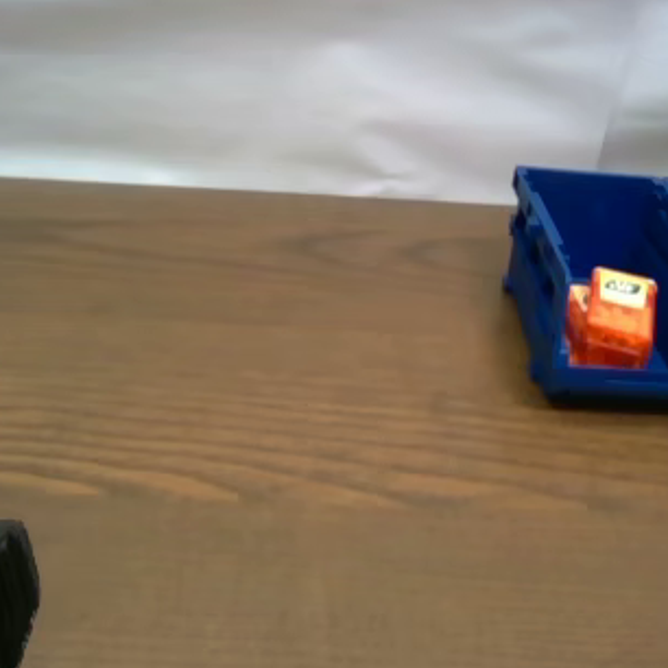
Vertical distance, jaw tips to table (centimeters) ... 17
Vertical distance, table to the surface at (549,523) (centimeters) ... 0
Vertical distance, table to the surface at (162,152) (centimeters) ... 3
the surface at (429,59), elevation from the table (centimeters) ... 12
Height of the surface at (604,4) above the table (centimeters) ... 17
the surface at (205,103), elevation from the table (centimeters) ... 7
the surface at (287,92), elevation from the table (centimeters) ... 9
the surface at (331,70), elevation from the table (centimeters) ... 11
